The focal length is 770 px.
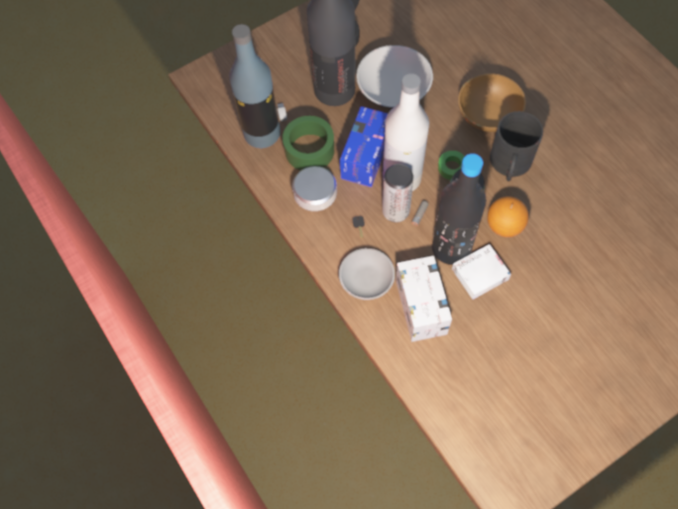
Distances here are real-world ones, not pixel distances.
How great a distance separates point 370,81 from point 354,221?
1.076ft

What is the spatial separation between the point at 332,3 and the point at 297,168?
32.8 centimetres

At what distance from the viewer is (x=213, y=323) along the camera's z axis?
6.978 feet

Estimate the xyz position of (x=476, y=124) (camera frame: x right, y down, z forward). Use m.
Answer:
(0.272, -0.257, 1.523)

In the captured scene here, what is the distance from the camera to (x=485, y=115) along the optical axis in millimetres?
1578

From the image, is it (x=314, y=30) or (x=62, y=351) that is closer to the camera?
(x=314, y=30)

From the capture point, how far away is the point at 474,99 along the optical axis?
1.59 meters

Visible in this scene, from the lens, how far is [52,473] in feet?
6.45

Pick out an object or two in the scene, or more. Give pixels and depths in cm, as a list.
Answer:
- bottle (332, 43): 142.5 cm
- bowl (367, 274): 143.5 cm
- can (314, 189): 147.9 cm

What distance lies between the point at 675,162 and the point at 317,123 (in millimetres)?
714

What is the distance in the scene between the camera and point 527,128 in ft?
4.91

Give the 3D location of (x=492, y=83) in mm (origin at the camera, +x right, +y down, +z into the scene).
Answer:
(316, -352, 1588)

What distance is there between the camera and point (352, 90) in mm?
1588

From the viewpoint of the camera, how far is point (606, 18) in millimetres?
1682

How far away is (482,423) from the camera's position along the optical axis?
1.32m

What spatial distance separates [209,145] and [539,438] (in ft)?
4.77

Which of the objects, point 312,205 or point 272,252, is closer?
point 312,205
